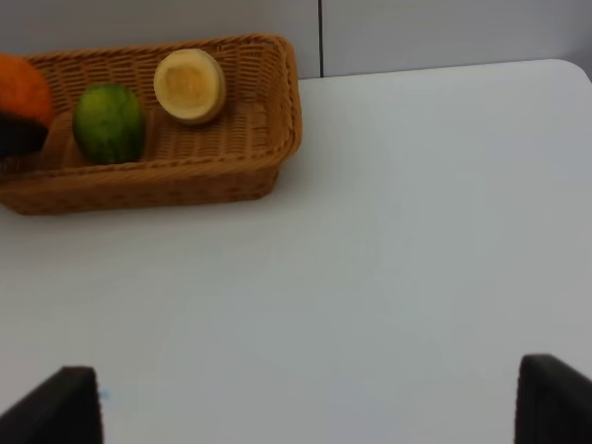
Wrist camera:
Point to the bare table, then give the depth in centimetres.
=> (x=392, y=241), 50.5 centimeters
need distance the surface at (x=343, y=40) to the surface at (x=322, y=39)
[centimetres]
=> About 2.1 centimeters apart.
